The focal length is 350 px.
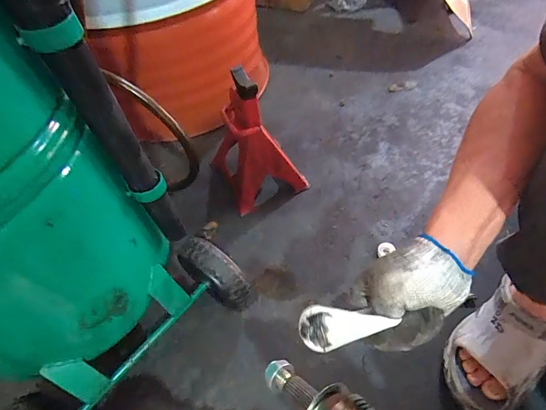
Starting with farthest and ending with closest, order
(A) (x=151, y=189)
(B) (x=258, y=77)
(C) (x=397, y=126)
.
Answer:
(B) (x=258, y=77)
(C) (x=397, y=126)
(A) (x=151, y=189)

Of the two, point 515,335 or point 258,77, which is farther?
point 258,77

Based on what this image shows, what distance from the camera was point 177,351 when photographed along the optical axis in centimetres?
61.5

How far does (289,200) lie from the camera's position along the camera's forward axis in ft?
2.662

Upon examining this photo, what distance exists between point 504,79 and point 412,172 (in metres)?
0.463

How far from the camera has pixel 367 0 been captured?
1.378 metres

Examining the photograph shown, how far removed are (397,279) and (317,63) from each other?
1016mm

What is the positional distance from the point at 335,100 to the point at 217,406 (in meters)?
0.833

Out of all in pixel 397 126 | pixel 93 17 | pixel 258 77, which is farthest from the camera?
pixel 258 77

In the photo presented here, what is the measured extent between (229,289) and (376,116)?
66.3 cm

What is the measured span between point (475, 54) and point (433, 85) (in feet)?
0.766

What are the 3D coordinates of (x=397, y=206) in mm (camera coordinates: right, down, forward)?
(279, 5, 763)

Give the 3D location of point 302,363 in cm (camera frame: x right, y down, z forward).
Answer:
(5.2, 27.5, 58.1)

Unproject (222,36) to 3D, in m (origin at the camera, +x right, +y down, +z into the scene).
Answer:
(-0.117, -0.392, 0.839)

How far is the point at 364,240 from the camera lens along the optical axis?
718 millimetres

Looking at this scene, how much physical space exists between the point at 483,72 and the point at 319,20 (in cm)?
62.1

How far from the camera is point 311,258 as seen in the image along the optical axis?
0.712 meters

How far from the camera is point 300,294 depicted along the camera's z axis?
66.2cm

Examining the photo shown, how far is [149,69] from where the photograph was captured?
819 millimetres

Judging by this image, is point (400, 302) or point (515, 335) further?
point (515, 335)

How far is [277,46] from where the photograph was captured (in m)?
1.230

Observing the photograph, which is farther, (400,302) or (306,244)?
(306,244)

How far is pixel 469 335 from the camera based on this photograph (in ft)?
1.736
